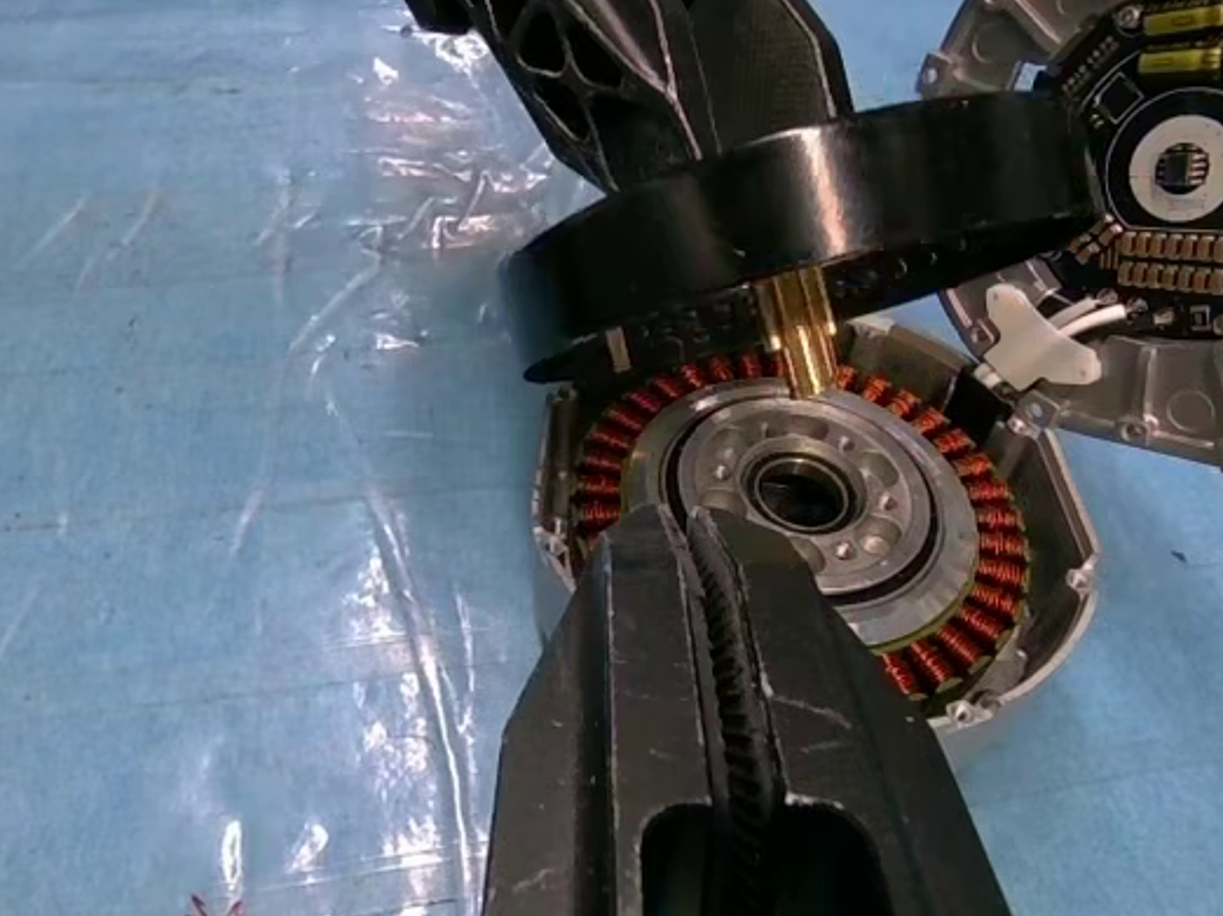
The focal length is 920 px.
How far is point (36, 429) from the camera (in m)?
0.204
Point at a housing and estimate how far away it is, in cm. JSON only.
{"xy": [818, 509], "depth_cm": 15.1}
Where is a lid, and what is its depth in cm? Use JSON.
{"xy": [1193, 158], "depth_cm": 13.4}
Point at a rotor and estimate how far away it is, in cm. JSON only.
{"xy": [818, 228], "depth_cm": 9.1}
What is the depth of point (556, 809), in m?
0.061
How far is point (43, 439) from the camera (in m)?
0.202
